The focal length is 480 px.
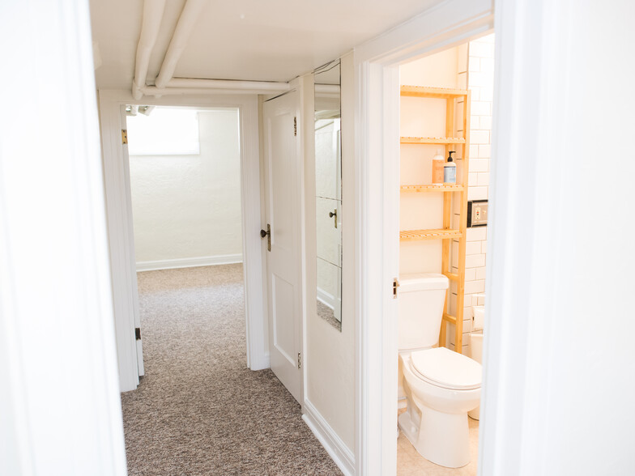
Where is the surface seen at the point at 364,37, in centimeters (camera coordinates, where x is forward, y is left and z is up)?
(192, -19, 80)

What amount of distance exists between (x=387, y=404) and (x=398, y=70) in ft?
4.91

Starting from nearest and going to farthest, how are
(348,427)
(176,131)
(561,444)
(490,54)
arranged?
(561,444)
(348,427)
(490,54)
(176,131)

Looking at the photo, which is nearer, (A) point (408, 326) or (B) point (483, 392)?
(B) point (483, 392)

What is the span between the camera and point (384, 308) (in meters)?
2.16

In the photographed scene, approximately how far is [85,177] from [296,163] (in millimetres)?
2311

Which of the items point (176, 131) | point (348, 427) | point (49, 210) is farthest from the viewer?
point (176, 131)

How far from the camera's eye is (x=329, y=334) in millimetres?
2631

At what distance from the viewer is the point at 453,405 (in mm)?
2419

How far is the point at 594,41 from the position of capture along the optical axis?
3.17ft

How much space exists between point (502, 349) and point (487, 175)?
2201 millimetres

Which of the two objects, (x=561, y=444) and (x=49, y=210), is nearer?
(x=49, y=210)

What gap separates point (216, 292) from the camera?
19.3ft

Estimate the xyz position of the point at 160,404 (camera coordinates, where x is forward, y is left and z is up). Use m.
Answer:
(3.19, 1.04, -1.10)

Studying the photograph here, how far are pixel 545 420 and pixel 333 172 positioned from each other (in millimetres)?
1630

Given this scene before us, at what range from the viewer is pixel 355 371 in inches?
91.6

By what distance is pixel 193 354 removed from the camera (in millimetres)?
4014

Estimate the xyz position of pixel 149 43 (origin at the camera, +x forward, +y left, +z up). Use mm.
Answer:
(1620, 567, 657)

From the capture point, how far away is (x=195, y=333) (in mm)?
4502

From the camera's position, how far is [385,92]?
203cm

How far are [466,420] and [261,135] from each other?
229 cm

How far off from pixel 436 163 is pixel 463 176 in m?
0.18

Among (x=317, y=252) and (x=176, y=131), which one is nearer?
(x=317, y=252)
